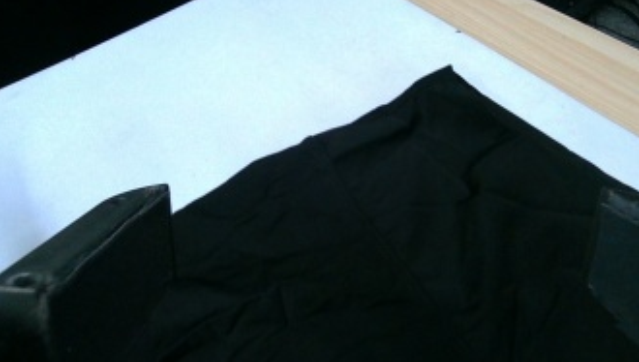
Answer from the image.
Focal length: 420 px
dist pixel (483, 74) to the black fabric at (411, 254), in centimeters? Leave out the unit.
14.5

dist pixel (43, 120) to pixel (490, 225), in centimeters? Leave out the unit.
32.2

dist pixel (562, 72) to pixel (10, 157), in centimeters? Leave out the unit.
40.0

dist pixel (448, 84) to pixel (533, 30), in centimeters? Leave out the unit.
13.3

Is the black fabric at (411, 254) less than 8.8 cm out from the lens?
No.

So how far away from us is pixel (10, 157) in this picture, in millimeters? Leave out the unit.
303

